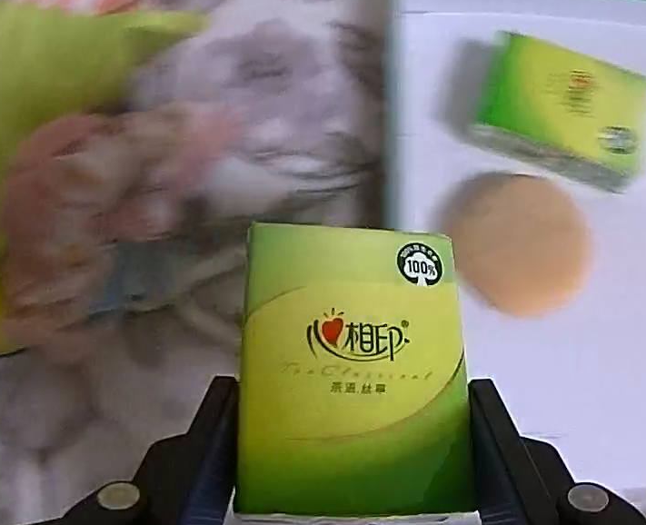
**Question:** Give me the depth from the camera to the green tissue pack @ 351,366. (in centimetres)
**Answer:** 10.3 centimetres.

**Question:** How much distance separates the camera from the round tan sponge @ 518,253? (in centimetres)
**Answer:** 17.6 centimetres.

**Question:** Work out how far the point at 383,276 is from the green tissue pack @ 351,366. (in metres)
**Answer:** 0.020 metres.

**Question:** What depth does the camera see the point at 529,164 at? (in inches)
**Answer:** 7.8 inches.

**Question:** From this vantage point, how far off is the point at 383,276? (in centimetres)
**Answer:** 11.1 centimetres.

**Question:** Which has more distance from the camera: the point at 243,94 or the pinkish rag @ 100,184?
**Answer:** The point at 243,94.

